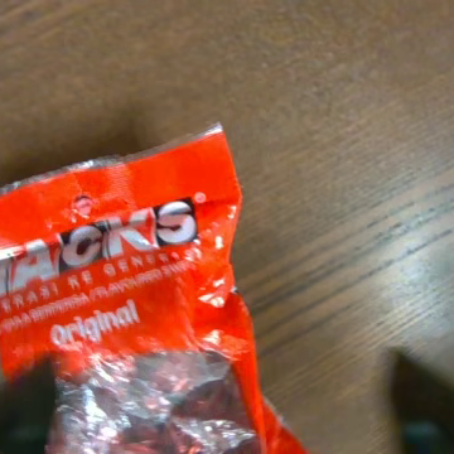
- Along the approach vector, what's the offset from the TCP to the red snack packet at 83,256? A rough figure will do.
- roughly 5 cm
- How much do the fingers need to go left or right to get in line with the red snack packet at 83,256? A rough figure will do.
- left 5 cm
